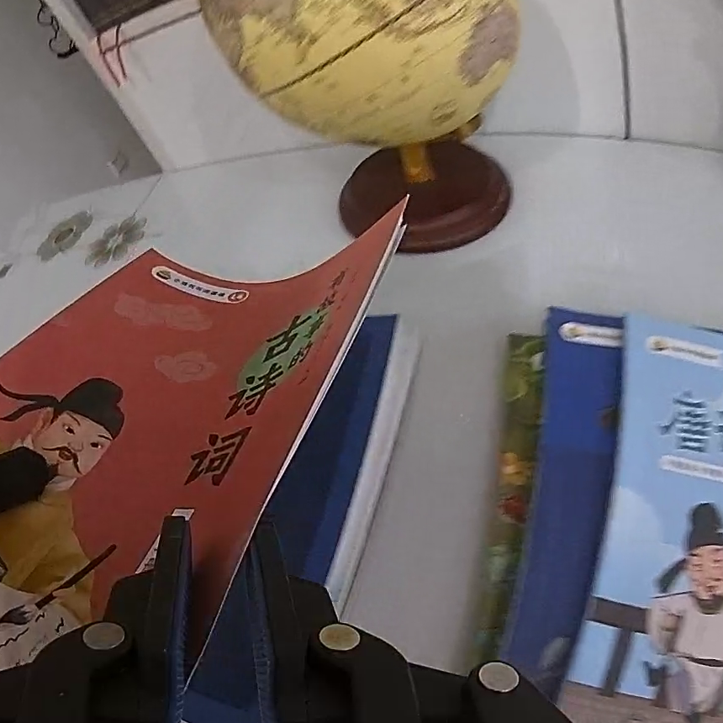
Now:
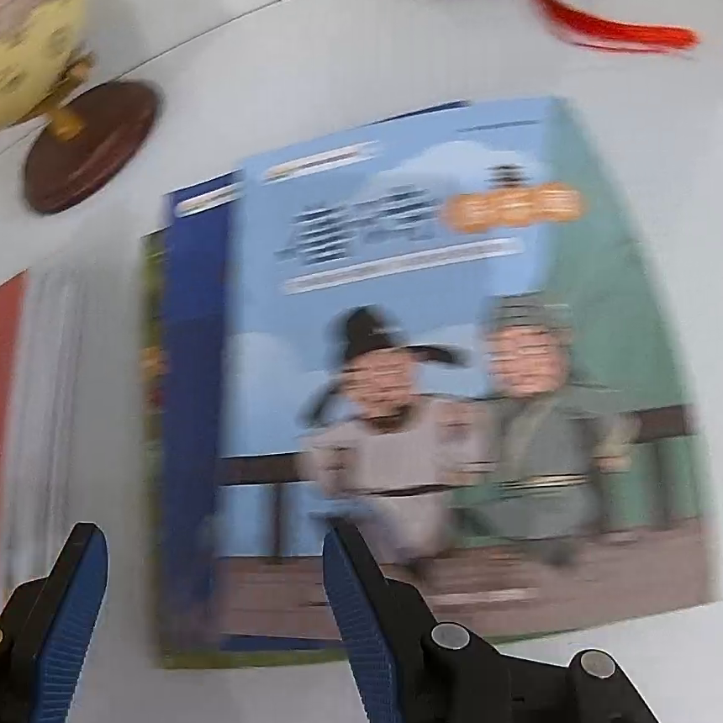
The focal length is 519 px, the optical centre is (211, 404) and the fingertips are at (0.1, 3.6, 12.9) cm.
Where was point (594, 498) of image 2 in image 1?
out of view
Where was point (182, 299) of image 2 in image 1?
[566, 425]
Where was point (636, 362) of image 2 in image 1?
out of view
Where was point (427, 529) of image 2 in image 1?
[710, 693]
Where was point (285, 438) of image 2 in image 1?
[643, 595]
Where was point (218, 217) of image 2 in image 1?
[597, 357]
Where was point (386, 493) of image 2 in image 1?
[694, 660]
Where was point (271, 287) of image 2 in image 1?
[650, 455]
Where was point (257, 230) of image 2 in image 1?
[640, 392]
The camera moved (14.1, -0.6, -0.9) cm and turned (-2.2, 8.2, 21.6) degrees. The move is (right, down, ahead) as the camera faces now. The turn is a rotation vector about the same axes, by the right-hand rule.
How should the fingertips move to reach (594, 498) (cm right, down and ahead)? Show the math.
Same point in image 1: out of view, so can't triangulate
Estimated depth ≈ 12.3 cm
Right of the camera ≈ 11.5 cm
Down from the camera ≈ 2.8 cm
From the fingertips = (right, down, depth) - fingertips = (11.5, 2.8, 12.3) - (0.1, 3.6, 12.9) = (11.4, -0.8, -0.6) cm
Would the fingertips close on that exact spot? no
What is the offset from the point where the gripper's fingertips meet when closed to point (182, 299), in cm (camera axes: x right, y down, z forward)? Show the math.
Same point in image 1: (566, 425)
Lens distortion: too large to triangulate
Estimated depth ≈ 23.9 cm
Right of the camera = (x - centre x) * depth / focal length = (182 - 211) * 23.9 / 519 = -1.3 cm
Down from the camera = (y - centre y) * depth / focal length = (299 - 404) * 23.9 / 519 = -4.8 cm
From the fingertips = (right, down, depth) - fingertips = (-1.3, -4.8, 23.9) - (0.1, 3.6, 12.9) = (-1.4, -8.4, 11.0) cm
Would the fingertips close on that exact spot? no
